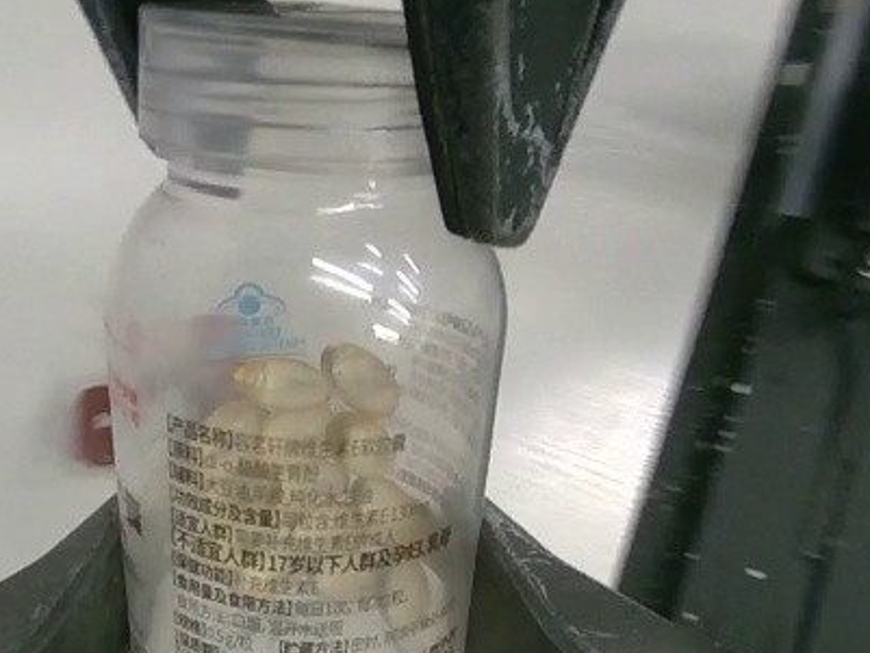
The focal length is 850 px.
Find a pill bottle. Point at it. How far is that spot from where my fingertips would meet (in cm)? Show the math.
Where the fingertips would meet: pixel (307, 509), depth: about 14.9 cm
Pill bottle: pixel (306, 330), depth: about 9.2 cm
Forward = object depth - fingertip depth = 9.2 - 14.9 = -5.7 cm
Right of the fingertips: about 0.1 cm
Down from the fingertips: about -2.6 cm
Distance = sqrt(forward^2 + right^2 + down^2) = sqrt((-5.7)^2 + 0.1^2 + (-2.6)^2) = 6.3 cm
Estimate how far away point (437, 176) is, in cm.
8.7
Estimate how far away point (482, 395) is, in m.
0.111
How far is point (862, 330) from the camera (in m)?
0.421
